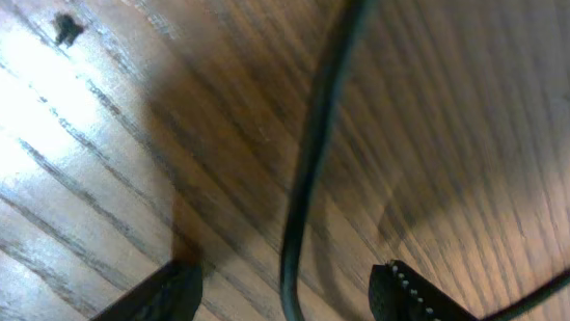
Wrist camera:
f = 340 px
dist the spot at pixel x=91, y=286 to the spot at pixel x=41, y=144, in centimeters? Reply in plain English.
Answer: The real-world distance between the spot at pixel x=91, y=286 and the spot at pixel x=41, y=144 is approximately 4.3 centimetres.
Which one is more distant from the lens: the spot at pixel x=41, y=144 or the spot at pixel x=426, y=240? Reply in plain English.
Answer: Out of the spot at pixel x=41, y=144 and the spot at pixel x=426, y=240, the one further from the camera is the spot at pixel x=426, y=240.
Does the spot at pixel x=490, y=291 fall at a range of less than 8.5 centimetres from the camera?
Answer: no
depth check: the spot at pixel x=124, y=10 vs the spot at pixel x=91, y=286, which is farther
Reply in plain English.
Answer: Comparing the spot at pixel x=91, y=286 and the spot at pixel x=124, y=10, the more distant object is the spot at pixel x=91, y=286.
